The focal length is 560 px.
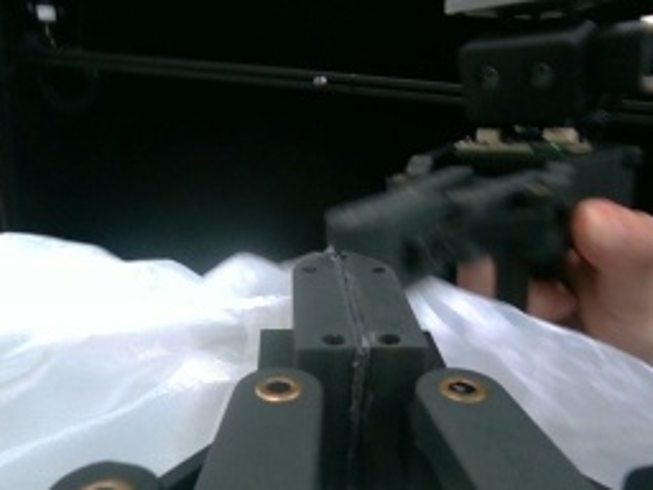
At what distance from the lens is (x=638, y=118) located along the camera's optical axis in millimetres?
1039

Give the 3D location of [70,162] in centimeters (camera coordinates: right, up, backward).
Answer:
(-72.5, 23.4, -151.9)

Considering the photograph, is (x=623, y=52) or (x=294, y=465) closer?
(x=294, y=465)

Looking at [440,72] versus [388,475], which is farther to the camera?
[440,72]

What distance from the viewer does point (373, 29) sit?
1169 millimetres

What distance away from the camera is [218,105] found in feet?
4.35

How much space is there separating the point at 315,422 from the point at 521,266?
13.9 centimetres

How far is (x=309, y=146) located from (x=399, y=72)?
0.25 metres

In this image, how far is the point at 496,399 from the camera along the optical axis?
0.07 metres

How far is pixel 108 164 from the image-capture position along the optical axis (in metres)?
1.48

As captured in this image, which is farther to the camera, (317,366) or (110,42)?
(110,42)

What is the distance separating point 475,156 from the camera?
0.684ft

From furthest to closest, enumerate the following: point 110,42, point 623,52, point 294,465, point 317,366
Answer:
point 110,42
point 623,52
point 317,366
point 294,465

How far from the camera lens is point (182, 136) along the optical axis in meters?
1.38

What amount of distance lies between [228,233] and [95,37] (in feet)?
2.02

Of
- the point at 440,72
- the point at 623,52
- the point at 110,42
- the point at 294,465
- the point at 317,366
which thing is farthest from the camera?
the point at 110,42

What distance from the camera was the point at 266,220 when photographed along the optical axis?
1.36 m

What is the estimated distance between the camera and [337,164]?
4.153 ft

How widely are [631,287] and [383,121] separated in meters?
1.05

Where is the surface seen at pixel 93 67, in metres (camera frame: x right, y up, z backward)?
(-0.596, 0.452, -1.382)

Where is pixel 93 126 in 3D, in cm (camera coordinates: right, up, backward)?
(-63.2, 32.1, -146.2)

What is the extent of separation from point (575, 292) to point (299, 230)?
3.741ft

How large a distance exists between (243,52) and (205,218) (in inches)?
16.39
